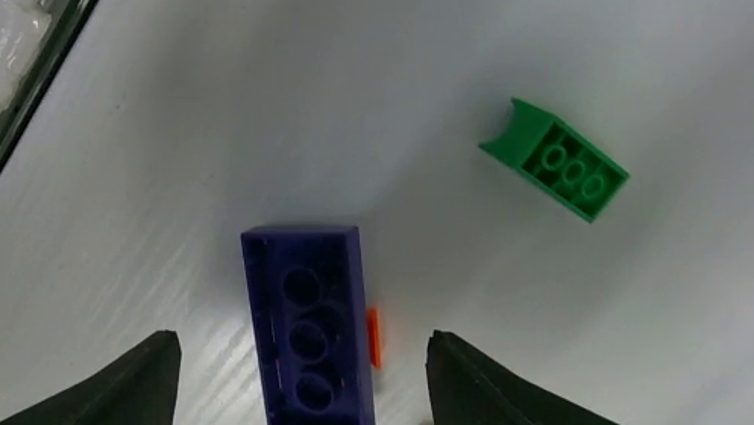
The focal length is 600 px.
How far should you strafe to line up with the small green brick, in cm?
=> For the small green brick: 6 centimetres right.
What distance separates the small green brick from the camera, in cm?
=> I'd estimate 15 centimetres.
